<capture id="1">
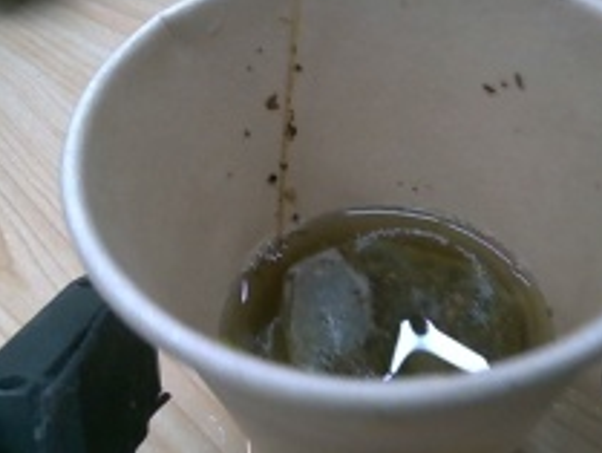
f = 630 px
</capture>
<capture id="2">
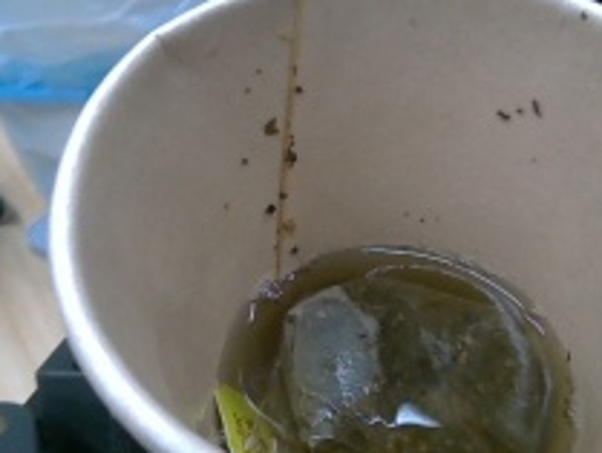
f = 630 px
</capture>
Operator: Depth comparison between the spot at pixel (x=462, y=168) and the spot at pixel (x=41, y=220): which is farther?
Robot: spot at pixel (x=41, y=220)
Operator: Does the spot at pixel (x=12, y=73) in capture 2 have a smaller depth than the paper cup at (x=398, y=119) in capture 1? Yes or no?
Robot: No
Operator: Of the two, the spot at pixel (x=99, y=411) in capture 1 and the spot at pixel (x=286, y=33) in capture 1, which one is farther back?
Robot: spot at pixel (x=286, y=33) in capture 1
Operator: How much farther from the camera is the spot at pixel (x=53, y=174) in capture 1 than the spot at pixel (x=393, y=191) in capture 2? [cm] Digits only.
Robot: 8.9
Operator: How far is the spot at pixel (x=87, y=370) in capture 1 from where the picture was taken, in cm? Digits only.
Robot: 7.2
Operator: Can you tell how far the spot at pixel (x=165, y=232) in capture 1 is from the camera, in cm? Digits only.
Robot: 9.2
